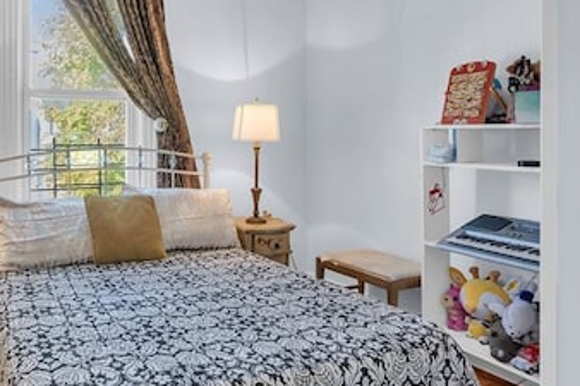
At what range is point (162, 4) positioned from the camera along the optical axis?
3383 millimetres

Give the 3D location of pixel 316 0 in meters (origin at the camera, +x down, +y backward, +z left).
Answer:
(-1.46, -4.05, -0.19)

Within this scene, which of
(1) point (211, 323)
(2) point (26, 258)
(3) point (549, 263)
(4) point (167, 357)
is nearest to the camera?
(3) point (549, 263)

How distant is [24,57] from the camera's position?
302cm

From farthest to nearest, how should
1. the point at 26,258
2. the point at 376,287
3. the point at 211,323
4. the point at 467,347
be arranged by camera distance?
1. the point at 376,287
2. the point at 467,347
3. the point at 26,258
4. the point at 211,323

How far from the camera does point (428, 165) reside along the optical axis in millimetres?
3009

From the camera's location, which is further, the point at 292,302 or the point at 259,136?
the point at 259,136

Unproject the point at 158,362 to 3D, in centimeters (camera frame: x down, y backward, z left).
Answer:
(48, -153, 38)

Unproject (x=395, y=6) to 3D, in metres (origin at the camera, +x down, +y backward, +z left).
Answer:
(-1.19, -3.45, -0.64)

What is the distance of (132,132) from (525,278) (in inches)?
93.3

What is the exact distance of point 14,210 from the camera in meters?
2.48

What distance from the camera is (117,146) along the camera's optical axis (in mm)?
3324

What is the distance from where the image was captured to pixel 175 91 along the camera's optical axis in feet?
11.2

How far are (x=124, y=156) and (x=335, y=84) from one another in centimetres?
161

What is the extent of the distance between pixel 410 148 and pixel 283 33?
53.7 inches

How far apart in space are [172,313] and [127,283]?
17.2 inches

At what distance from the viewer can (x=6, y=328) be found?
5.64 ft

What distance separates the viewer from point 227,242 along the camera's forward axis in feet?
10.1

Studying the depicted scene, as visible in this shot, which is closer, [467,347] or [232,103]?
[467,347]

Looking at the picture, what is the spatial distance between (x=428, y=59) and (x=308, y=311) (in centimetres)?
189

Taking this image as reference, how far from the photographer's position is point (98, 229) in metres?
2.60

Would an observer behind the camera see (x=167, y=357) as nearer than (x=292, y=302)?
Yes

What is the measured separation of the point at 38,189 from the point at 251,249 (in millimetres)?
1399
